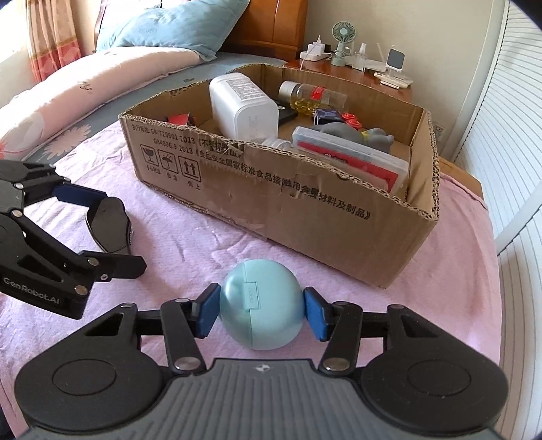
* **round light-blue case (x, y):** 261,304
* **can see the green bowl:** NO
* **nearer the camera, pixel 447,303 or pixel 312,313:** pixel 312,313
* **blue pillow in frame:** YES
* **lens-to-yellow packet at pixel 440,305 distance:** not in view
